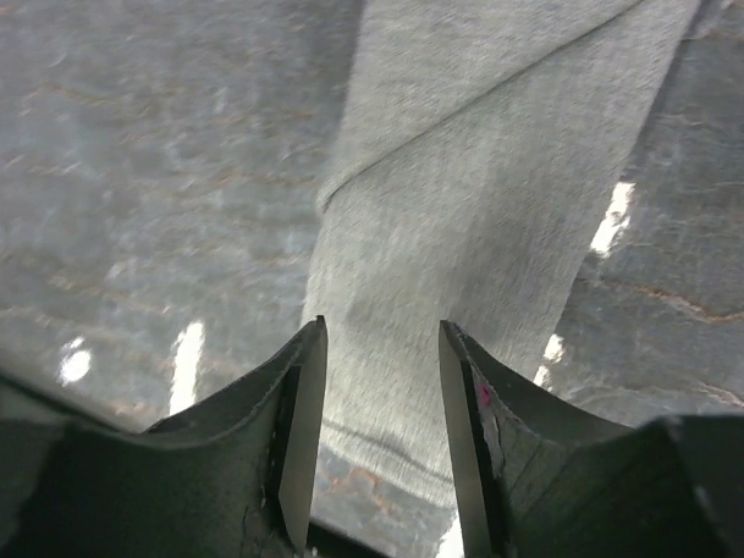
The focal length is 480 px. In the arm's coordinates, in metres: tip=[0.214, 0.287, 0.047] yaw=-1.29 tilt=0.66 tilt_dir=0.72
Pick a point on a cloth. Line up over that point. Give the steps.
Cloth: pixel (503, 90)
Going straight down, the gripper lands at: (403, 306)
Offset right in the image ≈ 0.031 m
Offset up in the image ≈ 0.072 m
Image right, in the arm's axes = (cos(yaw), sin(yaw)) = (cos(-1.29), sin(-1.29)) = (0.277, -0.961)
Image up, in the arm's axes = (-sin(yaw), cos(yaw)) = (0.961, 0.277)
Move = offset right × image right + offset up × image up = 0.031 × (0.277, -0.961) + 0.072 × (0.961, 0.277) = (0.078, -0.010) m
Goal = tip + move = (0.214, 0.287) + (0.078, -0.010) = (0.292, 0.277) m
Distance to move = √(0.078² + (-0.010)²) = 0.079 m
Already lined up (within 0.02 m)? 0.079 ≥ 0.02, so no
